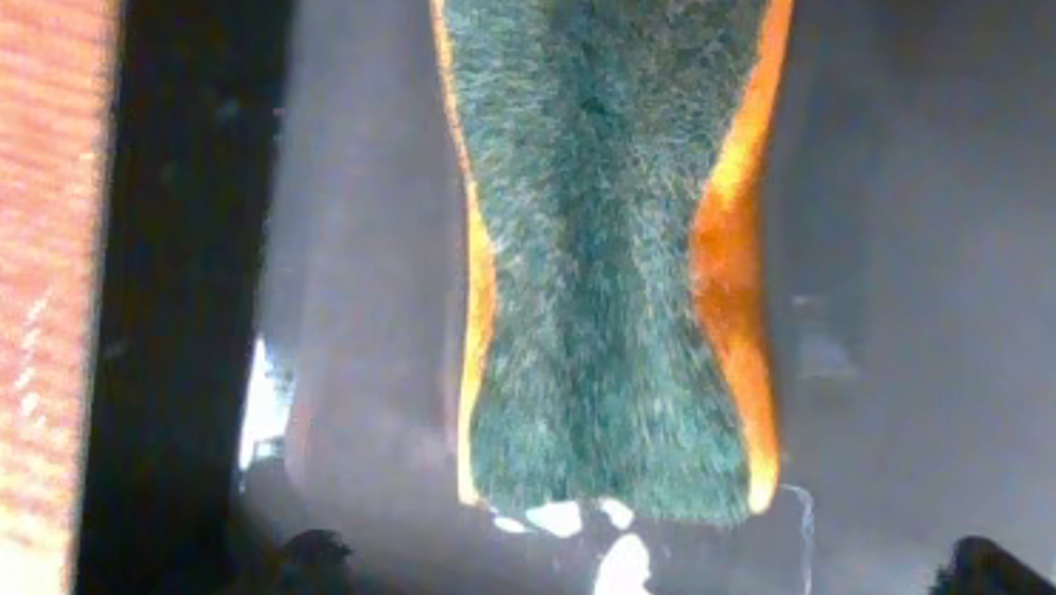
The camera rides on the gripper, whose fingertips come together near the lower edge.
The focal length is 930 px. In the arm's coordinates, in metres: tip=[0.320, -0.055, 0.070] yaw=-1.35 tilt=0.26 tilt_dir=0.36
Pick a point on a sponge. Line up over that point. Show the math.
Sponge: at (610, 29)
Going straight down, the gripper lands at: (651, 414)
Error right in the image ≈ -0.006 m
Error up in the image ≈ 0.058 m
Image right, in the arm's axes = (cos(yaw), sin(yaw)) = (cos(-1.35), sin(-1.35)) = (0.219, -0.976)
Image up, in the arm's axes = (-sin(yaw), cos(yaw)) = (0.976, 0.219)
Move = error right * image right + error up * image up = -0.006 * (0.219, -0.976) + 0.058 * (0.976, 0.219) = (0.055, 0.019) m
Goal = tip + move = (0.320, -0.055) + (0.055, 0.019) = (0.375, -0.036) m
Length of the move = sqrt(0.055^2 + 0.019^2) = 0.058 m
Already lined up (within 0.02 m)? 0.058 >= 0.02, so no
